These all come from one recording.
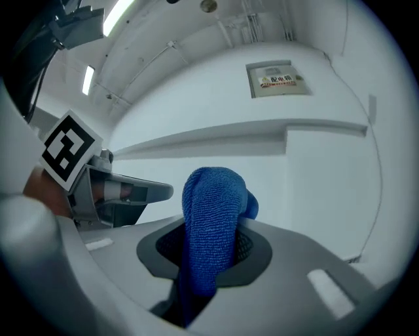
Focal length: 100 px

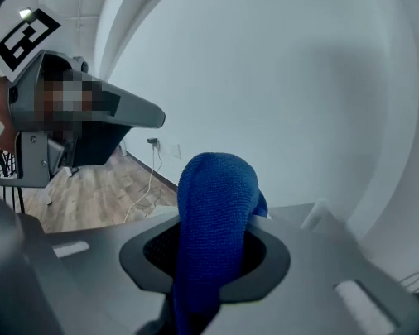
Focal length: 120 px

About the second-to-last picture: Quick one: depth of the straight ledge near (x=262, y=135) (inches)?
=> 25.1
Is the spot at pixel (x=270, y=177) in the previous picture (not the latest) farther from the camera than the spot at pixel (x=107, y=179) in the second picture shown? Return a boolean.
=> False
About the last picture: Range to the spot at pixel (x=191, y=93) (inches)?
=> 18.4
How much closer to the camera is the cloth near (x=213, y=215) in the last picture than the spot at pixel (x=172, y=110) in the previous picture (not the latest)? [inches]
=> 35.0
